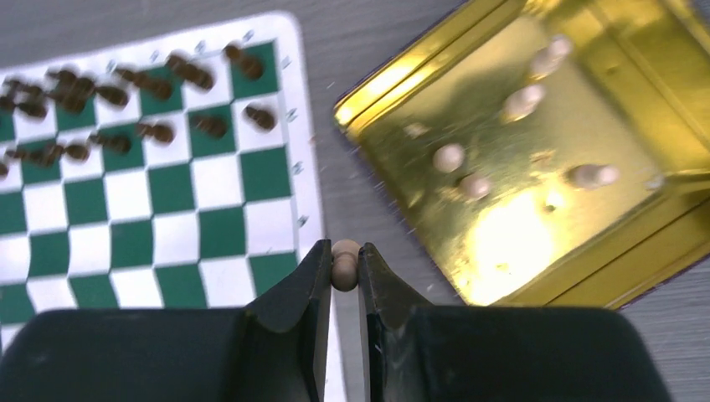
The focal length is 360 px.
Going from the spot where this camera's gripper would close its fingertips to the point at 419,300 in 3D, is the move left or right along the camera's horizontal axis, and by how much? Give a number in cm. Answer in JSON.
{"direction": "right", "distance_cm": 1.9}

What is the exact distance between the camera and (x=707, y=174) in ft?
0.692

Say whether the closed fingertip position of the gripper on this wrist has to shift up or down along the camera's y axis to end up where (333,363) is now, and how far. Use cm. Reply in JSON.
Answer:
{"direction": "down", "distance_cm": 9.1}

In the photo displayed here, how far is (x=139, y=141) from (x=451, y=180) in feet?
0.749

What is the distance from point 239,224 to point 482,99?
0.184m

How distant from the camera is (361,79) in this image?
0.245 meters

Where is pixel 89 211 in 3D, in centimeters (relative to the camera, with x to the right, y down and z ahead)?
(-20.1, 0.5, 27.6)

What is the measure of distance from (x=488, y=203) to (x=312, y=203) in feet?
0.379

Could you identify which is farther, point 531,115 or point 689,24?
point 531,115

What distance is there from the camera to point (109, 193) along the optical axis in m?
0.273

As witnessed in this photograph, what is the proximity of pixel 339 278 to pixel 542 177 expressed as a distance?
0.522 ft

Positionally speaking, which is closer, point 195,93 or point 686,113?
point 686,113

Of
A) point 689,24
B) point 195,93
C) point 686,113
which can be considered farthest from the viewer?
point 195,93

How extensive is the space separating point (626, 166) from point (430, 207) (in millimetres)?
120

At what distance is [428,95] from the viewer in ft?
0.771

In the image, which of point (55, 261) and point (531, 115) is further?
point (55, 261)

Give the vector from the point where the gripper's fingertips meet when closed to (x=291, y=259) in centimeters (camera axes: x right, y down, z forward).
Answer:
(-3.8, 1.9, 10.2)

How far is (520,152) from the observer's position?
227mm

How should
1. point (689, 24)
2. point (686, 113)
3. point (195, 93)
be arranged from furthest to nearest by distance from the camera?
point (195, 93) → point (686, 113) → point (689, 24)

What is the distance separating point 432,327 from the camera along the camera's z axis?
33 millimetres

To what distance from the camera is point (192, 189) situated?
26.3 centimetres

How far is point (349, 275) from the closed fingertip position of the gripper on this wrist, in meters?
0.015

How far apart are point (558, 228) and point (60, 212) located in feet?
1.184

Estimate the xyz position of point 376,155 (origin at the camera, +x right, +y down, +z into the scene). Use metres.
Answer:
(0.017, -0.033, 0.240)

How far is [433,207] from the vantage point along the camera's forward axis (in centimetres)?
23.5

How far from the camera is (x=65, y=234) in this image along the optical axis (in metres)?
0.279

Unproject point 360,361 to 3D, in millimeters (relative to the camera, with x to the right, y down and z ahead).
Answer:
(7, 107, 249)
